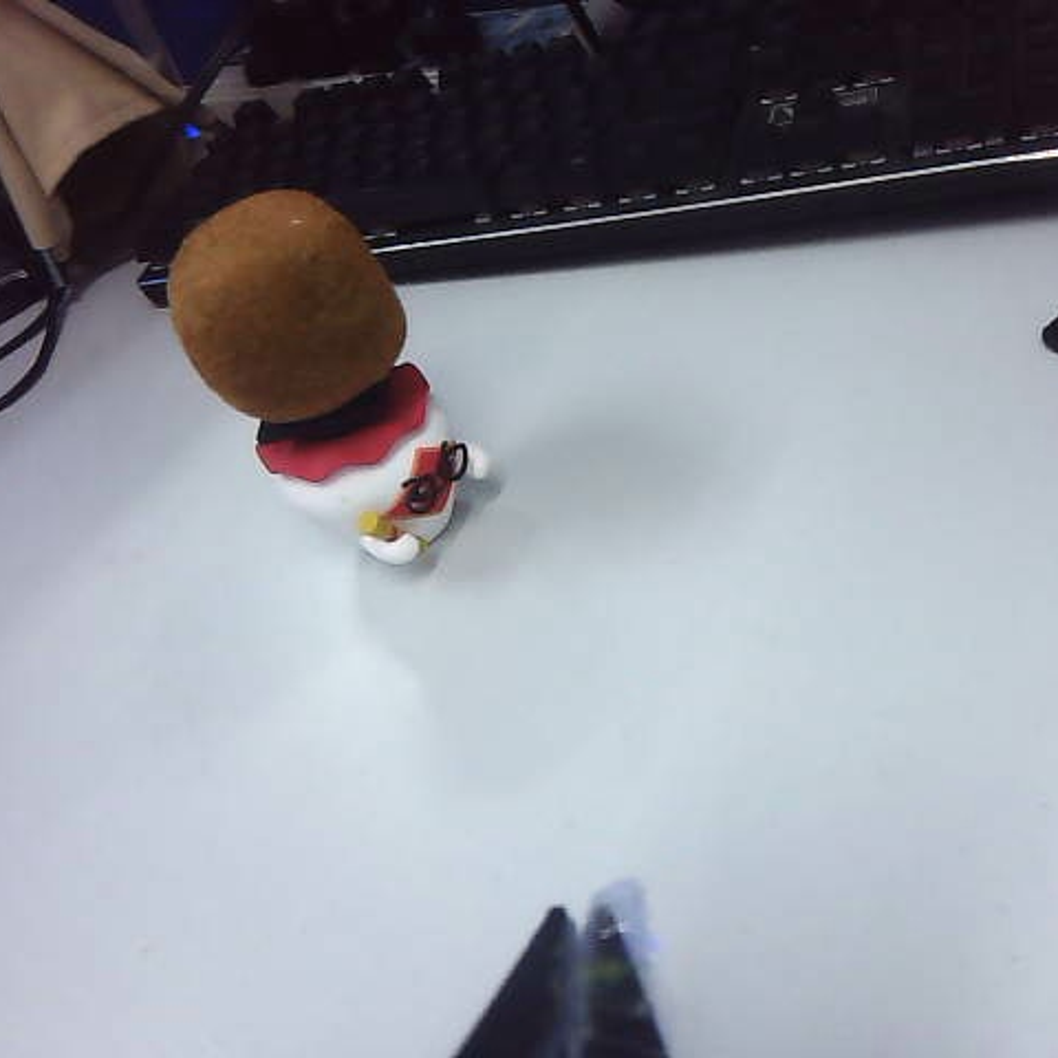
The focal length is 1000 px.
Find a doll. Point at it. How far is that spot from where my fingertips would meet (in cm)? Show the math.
Where the fingertips would meet: at (577, 916), depth ≈ 9.6 cm
Doll: at (289, 318), depth ≈ 24.9 cm
Forward = object depth - fingertip depth = 24.9 - 9.6 = 15.3 cm
Right of the fingertips ≈ -8.6 cm
Down from the fingertips ≈ -8.9 cm
Straight-line distance = sqrt(forward^2 + right^2 + down^2) = sqrt(15.3^2 + (-8.6)^2 + (-8.9)^2) = 19.7 cm
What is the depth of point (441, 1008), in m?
0.208
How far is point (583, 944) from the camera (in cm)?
21.1
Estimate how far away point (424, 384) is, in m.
0.294
